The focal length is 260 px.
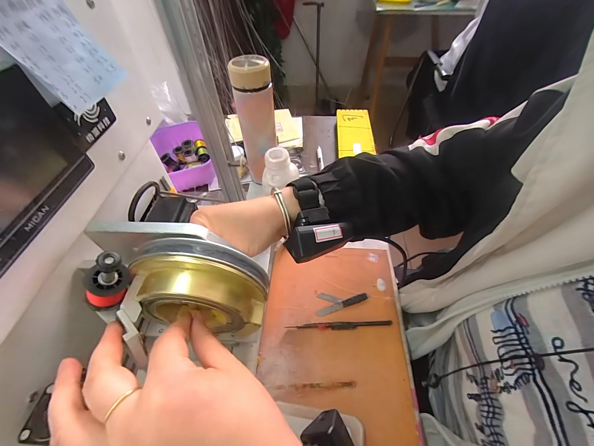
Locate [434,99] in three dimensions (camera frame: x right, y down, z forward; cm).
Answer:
(56.4, -50.7, 105.8)

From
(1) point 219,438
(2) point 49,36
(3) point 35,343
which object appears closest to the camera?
(1) point 219,438

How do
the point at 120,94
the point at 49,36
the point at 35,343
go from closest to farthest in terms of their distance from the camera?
the point at 49,36 → the point at 35,343 → the point at 120,94

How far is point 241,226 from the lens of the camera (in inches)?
9.81

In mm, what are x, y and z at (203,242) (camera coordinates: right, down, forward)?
(-74, 16, 203)

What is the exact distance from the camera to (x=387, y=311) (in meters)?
0.36

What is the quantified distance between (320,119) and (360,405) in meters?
0.64

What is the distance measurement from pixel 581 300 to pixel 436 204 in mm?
143

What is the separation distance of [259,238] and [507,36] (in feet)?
3.74

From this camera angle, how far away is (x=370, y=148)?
587mm

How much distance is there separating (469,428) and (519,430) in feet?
0.23

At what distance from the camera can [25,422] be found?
0.697 ft

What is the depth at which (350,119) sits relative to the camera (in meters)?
0.66

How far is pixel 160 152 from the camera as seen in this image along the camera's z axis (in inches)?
23.75

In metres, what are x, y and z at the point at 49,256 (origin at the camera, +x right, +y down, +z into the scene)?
(-0.192, 0.026, 0.200)

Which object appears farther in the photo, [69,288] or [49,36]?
[69,288]

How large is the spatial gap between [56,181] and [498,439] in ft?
1.28

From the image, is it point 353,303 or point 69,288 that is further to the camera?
point 353,303

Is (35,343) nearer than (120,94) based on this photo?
Yes

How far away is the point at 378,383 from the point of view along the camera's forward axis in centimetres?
31.1

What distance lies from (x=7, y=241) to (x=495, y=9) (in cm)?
122.9

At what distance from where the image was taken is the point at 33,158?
0.593 feet

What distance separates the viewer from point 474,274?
0.24 m
